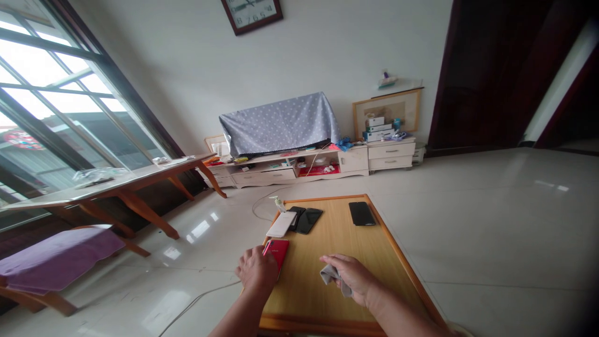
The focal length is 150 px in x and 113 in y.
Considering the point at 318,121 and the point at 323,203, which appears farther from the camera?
the point at 318,121

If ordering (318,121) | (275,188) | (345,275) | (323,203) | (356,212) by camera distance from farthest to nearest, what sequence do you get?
(275,188) → (318,121) → (323,203) → (356,212) → (345,275)

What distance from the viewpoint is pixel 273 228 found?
0.586 metres

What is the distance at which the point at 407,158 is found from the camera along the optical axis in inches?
66.44

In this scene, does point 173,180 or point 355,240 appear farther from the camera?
point 173,180

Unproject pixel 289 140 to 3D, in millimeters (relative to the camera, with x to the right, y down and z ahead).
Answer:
(-147, -545, 1917)

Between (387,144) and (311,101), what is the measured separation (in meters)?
1.040

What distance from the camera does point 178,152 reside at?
248.3 cm

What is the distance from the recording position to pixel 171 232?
4.758 feet

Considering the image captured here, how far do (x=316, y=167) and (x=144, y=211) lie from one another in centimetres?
197.9

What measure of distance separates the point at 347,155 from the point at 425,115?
1.102 metres

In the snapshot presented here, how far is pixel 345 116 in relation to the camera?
1961 mm

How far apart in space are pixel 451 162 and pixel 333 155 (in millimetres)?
1444

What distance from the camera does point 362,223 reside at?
0.534 metres

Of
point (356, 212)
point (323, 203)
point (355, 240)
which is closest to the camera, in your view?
point (355, 240)

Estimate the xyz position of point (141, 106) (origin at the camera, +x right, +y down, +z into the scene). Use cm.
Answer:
(-223.9, -124.0, 210.6)

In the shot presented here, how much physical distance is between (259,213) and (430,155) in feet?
8.000

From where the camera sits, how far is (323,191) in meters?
1.664

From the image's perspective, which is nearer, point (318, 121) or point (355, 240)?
point (355, 240)

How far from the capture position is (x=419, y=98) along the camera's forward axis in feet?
5.299

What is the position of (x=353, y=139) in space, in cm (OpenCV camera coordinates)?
(71.4, -60.1, 204.2)

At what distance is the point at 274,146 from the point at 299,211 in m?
1.532

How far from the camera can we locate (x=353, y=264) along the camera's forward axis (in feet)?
1.075
